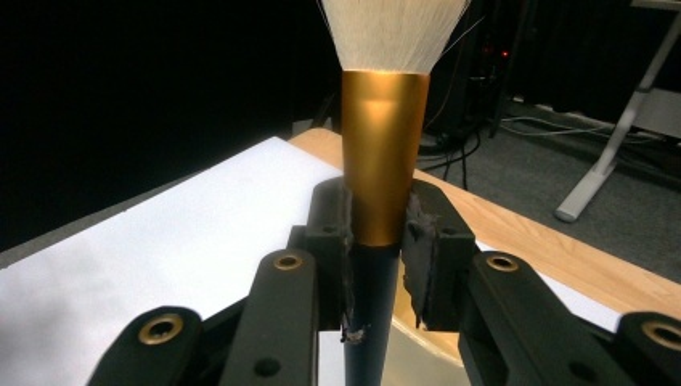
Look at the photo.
Operator: Which of these is closer to the viewer: pixel column 320, row 118 or the makeup brush at column 383, row 161?
Robot: The makeup brush at column 383, row 161.
Operator: Find the distance between pixel column 177, row 71 and the camera.
Robot: 1027mm.
Operator: What's the camera depth reading for pixel column 408, row 317?
Robot: 196mm.
Operator: depth check: pixel column 103, row 164 vs pixel column 612, row 327, which is farther
Robot: Pixel column 103, row 164.
Operator: camera to pixel column 103, row 41 distance pls
Robot: 858mm.
Operator: Along the viewing direction, how far away is pixel column 246, row 81?
Robot: 1225mm.
